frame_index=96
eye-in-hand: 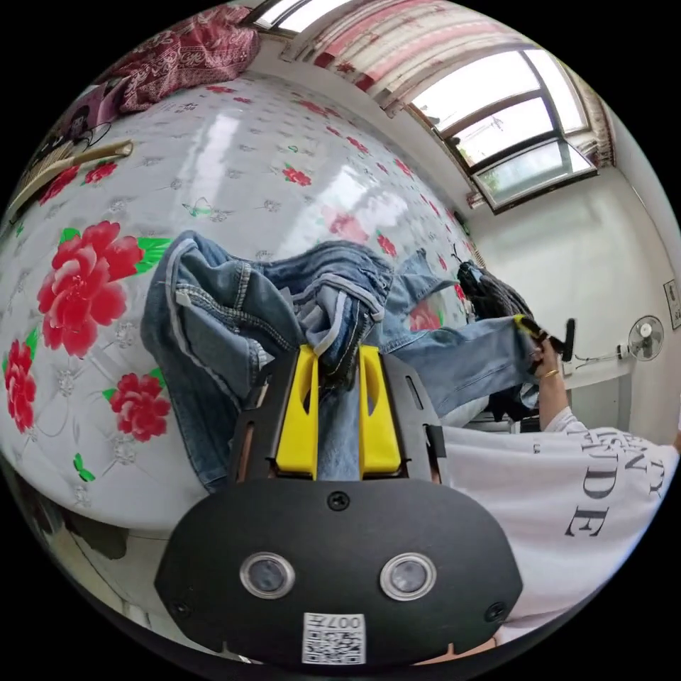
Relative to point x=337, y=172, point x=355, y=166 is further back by 0.092 metres.
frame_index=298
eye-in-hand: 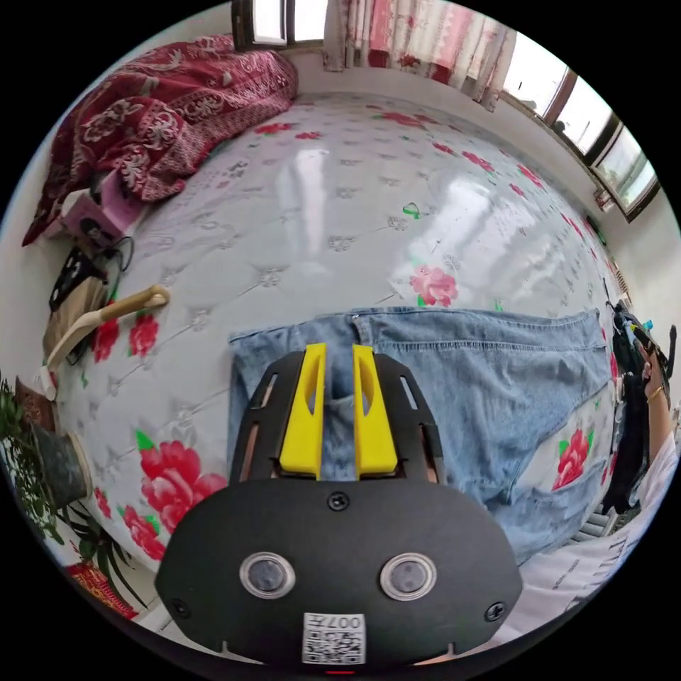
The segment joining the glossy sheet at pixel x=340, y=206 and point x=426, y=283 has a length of 0.183 metres.
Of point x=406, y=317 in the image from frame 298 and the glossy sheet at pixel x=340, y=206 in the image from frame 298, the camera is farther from the glossy sheet at pixel x=340, y=206 in the image from frame 298.
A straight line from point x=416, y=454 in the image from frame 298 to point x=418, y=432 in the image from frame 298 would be 0.010 metres long.
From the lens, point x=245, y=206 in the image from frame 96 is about 0.255 metres away.
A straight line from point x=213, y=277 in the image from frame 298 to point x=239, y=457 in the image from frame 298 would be 0.259 metres long.
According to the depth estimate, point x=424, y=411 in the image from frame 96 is 0.079 metres from the camera.
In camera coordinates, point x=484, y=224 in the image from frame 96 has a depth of 1.536 metres.
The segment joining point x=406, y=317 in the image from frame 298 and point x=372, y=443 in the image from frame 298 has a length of 0.196 metres.
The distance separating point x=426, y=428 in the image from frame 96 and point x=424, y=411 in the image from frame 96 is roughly 0.008 metres.
